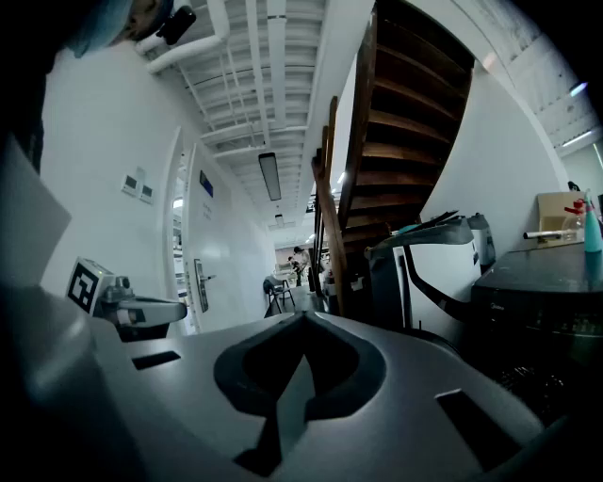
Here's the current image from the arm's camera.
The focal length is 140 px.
Operator: So how far away from us is the spot at pixel (283, 155) in this picture?
(a) 3.60 metres
(b) 1.90 metres
Robot: (b)
Operator: How far into the scene is the spot at pixel (248, 315), counting from the camera?
(a) 0.77 metres
(b) 1.68 metres
Robot: (b)
Operator: Between the spot at pixel (248, 315) and the spot at pixel (228, 146), how far is it?
(a) 4.17 metres
(b) 7.84 metres
(c) 2.22 metres
Robot: (c)
Operator: What's the camera depth reading for the spot at pixel (323, 140)?
(a) 1.38 metres
(b) 1.99 metres
Robot: (a)
Operator: Along the viewing direction, how far away is the spot at pixel (384, 216)?
(a) 0.82 metres
(b) 1.67 metres
(c) 0.40 metres
(d) 3.41 metres
Robot: (b)
Operator: What's the z-distance of the spot at pixel (319, 141) from the camera?
(a) 1.48 metres
(b) 2.95 metres
Robot: (a)
Operator: Depth to the spot at pixel (228, 146), please.
(a) 1.48 metres
(b) 3.24 metres
Robot: (a)
Operator: Tell me how far it is between the spot at pixel (319, 141) and the spot at pixel (237, 237).
(a) 3.24 metres
(b) 1.61 metres
Robot: (b)
